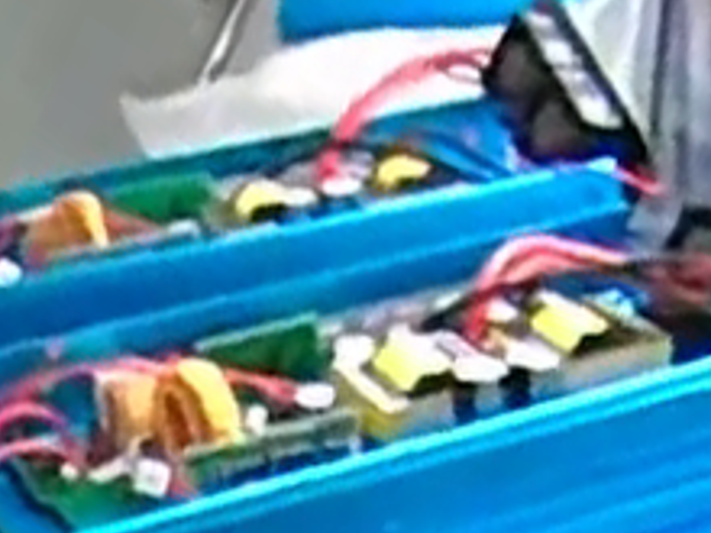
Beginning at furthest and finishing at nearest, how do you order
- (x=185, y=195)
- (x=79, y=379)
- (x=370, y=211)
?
(x=185, y=195) > (x=370, y=211) > (x=79, y=379)

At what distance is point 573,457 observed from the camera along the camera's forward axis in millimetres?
609

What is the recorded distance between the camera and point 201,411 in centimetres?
63.5

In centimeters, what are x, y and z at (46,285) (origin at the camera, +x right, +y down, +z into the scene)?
(-11.3, 0.7, 73.9)

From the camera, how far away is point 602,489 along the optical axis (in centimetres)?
62.3

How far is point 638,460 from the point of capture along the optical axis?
2.049ft

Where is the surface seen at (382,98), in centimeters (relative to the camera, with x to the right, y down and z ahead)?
(1.2, -7.2, 88.1)

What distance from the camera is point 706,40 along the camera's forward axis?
3.128 ft

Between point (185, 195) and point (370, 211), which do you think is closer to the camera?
point (370, 211)

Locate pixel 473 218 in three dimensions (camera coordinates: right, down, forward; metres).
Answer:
(0.044, -0.018, 0.753)

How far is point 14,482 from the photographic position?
670mm

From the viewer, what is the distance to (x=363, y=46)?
52.93 inches

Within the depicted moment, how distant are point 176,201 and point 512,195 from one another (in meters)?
0.156

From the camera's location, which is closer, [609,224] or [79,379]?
[79,379]

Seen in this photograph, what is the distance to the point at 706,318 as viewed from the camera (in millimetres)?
698

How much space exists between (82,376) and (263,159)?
0.715ft

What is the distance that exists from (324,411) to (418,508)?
0.060 m

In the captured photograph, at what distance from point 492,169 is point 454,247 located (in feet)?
0.259

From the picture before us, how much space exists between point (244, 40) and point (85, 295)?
0.779 metres

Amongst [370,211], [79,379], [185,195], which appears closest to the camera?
[79,379]

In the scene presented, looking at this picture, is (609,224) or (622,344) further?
(609,224)

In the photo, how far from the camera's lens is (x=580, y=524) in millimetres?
626
